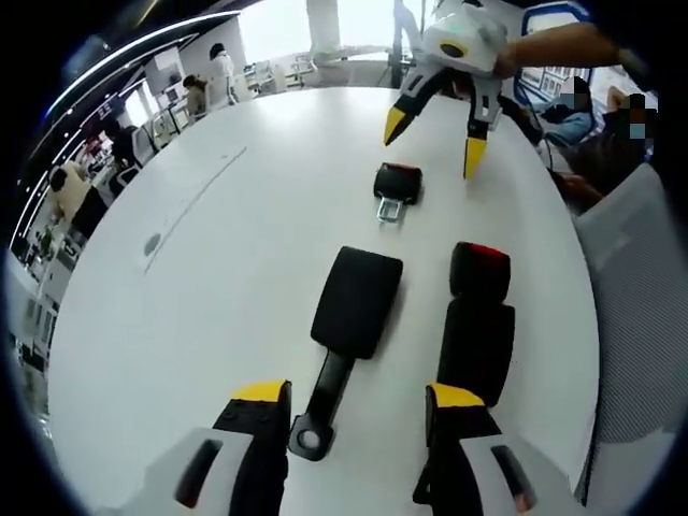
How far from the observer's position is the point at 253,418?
68 millimetres

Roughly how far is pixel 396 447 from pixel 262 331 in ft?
0.435

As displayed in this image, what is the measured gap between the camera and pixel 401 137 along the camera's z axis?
31.2 centimetres

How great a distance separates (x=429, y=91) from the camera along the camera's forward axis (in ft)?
0.640

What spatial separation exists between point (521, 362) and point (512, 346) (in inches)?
1.71

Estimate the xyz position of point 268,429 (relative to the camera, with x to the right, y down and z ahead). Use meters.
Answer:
(-0.031, 0.054, 0.063)

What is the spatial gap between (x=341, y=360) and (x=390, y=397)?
4.3 centimetres

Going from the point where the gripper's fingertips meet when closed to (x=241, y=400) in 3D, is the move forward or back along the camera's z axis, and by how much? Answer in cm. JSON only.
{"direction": "back", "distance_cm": 3.7}

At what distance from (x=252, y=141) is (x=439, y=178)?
0.352 meters

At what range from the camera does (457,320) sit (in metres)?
0.135

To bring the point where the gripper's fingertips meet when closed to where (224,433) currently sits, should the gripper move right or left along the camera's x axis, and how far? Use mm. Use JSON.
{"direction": "left", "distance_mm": 49}

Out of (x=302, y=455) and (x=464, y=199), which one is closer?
(x=302, y=455)

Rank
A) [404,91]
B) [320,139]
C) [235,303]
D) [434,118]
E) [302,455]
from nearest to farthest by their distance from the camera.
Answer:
[302,455], [235,303], [404,91], [320,139], [434,118]

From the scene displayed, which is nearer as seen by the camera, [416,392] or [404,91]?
[416,392]

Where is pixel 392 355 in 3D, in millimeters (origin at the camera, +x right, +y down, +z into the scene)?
(27, 56, 153)

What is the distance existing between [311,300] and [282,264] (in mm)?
47

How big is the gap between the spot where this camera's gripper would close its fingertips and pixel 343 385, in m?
0.032

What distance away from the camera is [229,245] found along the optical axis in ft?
0.706

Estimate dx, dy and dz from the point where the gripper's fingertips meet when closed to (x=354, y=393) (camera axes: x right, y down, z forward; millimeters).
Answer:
(-4, 22, 25)

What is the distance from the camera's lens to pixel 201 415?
126mm

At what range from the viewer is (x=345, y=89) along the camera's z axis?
0.510 metres

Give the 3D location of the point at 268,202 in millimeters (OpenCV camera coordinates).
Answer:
(-102, -87, 244)

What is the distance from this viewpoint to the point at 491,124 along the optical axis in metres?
0.176

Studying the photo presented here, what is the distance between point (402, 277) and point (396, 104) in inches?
8.34

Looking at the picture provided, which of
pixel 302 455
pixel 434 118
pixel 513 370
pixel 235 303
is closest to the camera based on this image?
pixel 302 455

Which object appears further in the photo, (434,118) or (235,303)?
(434,118)

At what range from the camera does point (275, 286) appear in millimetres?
187
